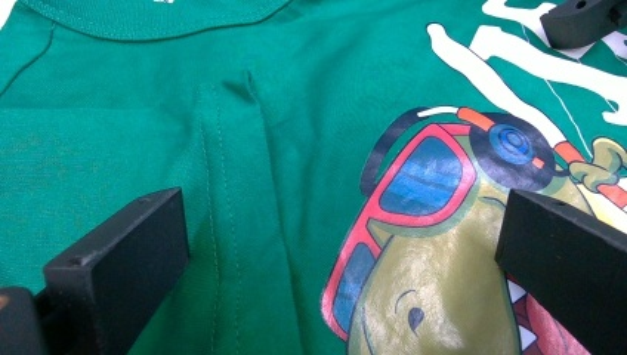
Is the point at (x=512, y=231) at less than 0.14 m from the camera?
A) Yes
B) No
A) Yes
How far are the point at (x=255, y=161) and the point at (x=73, y=159) from each other?
A) 0.098 m
B) 0.169 m
C) 0.294 m
D) 0.056 m
D) 0.056 m
Assess if the point at (x=354, y=117) is at a larger distance from the camera than the point at (x=166, y=52).
A) Yes
B) No
B) No
